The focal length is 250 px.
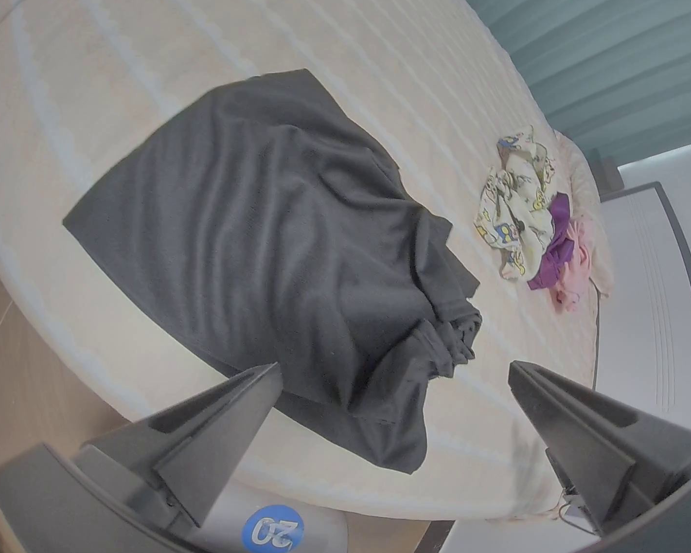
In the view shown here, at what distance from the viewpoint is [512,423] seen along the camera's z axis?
31.2 cm

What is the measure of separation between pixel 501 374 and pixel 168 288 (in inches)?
15.07

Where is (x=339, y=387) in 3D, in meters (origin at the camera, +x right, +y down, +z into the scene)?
(-0.006, 0.079, 0.175)

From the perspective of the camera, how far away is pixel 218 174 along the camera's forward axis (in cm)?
14.2

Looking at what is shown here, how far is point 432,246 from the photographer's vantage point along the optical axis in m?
0.233

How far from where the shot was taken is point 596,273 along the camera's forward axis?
2.190ft

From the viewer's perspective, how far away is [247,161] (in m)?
0.150

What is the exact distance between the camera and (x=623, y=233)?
714 mm

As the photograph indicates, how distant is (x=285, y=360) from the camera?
0.161 m

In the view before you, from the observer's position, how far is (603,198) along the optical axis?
2.869 feet

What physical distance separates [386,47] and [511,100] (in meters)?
0.548

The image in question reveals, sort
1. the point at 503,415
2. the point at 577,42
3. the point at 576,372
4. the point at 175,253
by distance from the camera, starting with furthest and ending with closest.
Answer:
the point at 577,42 > the point at 576,372 > the point at 503,415 > the point at 175,253

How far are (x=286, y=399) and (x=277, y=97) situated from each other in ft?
0.718

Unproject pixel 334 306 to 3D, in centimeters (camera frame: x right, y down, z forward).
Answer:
(-0.7, 1.9, 15.9)

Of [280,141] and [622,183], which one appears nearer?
[280,141]

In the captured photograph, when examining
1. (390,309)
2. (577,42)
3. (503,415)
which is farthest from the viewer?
(577,42)

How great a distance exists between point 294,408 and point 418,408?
10.7 cm

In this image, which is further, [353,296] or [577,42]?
[577,42]

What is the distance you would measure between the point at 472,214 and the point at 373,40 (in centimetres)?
28.4

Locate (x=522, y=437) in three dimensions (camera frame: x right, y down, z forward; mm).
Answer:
(280, 285, 324)

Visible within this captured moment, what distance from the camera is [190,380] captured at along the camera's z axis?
141mm

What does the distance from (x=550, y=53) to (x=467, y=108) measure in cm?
121.9

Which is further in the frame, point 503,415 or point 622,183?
point 622,183
